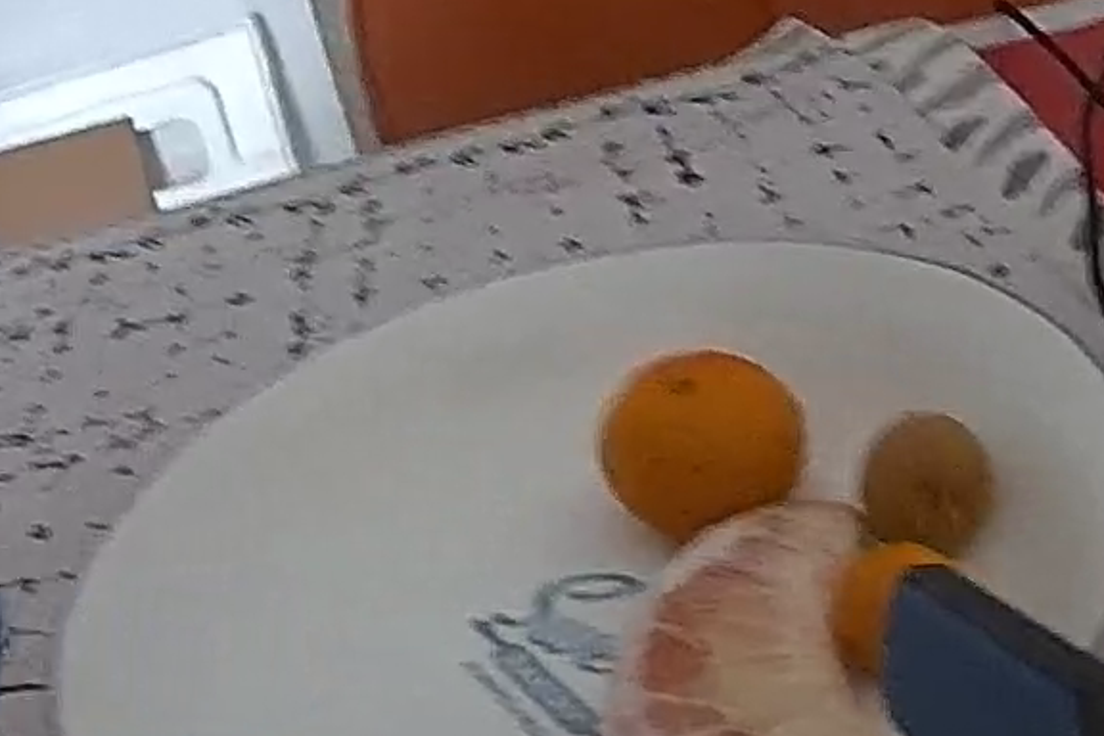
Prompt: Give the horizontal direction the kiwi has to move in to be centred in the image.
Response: Left.

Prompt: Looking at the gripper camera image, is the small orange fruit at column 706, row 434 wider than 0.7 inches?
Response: Yep.

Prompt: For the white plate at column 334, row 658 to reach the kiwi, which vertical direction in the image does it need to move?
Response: Up.

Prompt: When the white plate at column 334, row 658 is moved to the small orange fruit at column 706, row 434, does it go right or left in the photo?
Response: Right.

